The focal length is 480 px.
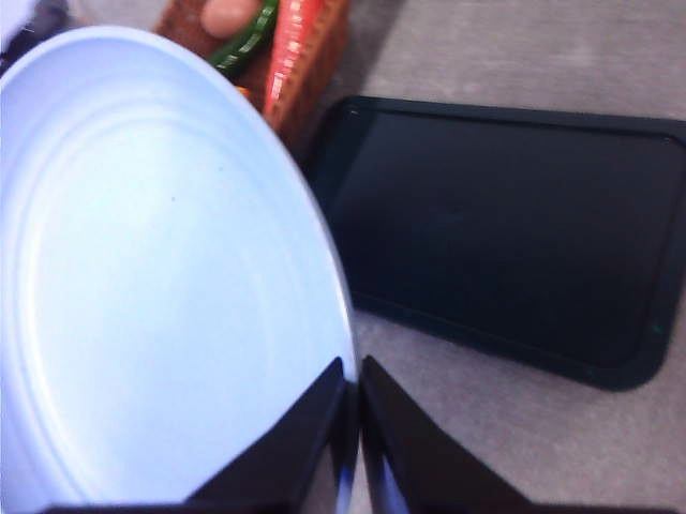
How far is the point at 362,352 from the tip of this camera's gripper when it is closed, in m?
0.204

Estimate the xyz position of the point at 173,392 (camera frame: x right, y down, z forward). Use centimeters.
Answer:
(-6.2, 4.8, 16.9)

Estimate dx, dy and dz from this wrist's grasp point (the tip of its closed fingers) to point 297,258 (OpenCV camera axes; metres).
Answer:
(-0.016, -0.029, 0.013)

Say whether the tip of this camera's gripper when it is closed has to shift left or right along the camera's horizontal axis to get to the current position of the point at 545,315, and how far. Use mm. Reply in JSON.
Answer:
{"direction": "right", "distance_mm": 111}

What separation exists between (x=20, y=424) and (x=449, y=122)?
1.008ft

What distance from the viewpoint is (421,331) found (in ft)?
1.018

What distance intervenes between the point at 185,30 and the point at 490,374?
43.3 cm

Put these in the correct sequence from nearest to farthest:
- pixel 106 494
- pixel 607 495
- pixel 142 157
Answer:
1. pixel 142 157
2. pixel 106 494
3. pixel 607 495

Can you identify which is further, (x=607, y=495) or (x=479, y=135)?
(x=479, y=135)

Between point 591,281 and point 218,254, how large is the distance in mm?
217

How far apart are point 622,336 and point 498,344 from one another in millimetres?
64

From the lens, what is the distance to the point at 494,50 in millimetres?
361

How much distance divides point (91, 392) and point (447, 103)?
0.293 meters

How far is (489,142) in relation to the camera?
333 mm

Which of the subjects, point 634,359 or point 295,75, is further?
point 295,75

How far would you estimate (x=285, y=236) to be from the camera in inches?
5.41

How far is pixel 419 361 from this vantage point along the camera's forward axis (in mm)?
307

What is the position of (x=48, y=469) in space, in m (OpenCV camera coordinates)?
(-0.120, 0.085, 0.191)

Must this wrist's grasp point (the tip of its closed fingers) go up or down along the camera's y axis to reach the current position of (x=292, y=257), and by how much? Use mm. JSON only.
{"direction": "up", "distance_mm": 29}

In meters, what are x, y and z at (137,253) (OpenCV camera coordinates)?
(-0.075, -0.001, 0.170)

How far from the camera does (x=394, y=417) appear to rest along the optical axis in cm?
8.8

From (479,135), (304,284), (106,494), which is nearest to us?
(304,284)

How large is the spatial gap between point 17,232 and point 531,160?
0.282 metres

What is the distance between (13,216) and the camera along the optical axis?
18.8cm

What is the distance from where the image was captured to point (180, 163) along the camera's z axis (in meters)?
0.154

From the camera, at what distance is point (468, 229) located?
31.8 cm
